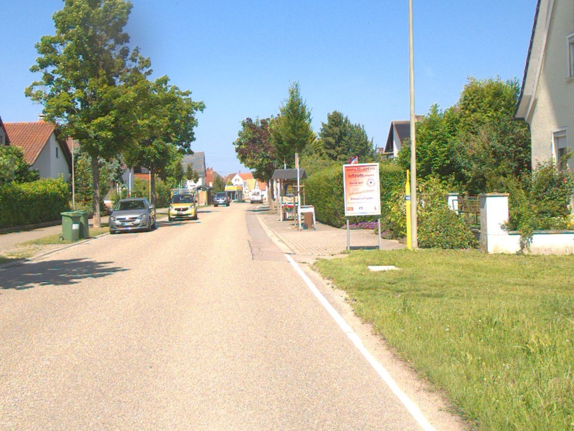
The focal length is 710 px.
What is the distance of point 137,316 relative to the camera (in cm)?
891

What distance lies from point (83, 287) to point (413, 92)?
1061cm

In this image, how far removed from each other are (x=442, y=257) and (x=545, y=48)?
438 inches

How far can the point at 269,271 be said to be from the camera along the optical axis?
1430 centimetres

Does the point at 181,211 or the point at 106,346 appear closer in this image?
the point at 106,346

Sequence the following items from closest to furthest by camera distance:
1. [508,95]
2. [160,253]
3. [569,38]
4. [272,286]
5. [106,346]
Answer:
[106,346], [272,286], [160,253], [569,38], [508,95]

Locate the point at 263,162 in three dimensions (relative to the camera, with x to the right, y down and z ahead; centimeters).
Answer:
(-193, -417, 5889)

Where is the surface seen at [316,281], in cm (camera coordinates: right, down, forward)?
(52, 113, 1287)

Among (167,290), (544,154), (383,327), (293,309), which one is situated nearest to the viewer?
(383,327)

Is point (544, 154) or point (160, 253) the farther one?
point (544, 154)

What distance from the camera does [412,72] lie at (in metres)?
19.0

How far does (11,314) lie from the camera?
30.9 ft

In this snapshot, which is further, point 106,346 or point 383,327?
point 383,327

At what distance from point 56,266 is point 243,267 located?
457 cm

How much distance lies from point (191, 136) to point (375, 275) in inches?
1882

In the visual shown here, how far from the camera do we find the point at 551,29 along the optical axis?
23.8m

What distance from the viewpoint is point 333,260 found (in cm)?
1579

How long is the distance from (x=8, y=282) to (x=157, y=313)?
554cm

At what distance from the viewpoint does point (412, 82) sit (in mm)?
19006

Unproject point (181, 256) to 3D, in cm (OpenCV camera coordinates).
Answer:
(-265, 97, 1784)

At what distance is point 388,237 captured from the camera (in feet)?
73.2

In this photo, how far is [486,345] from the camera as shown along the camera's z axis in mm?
6422

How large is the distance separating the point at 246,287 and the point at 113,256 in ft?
24.0
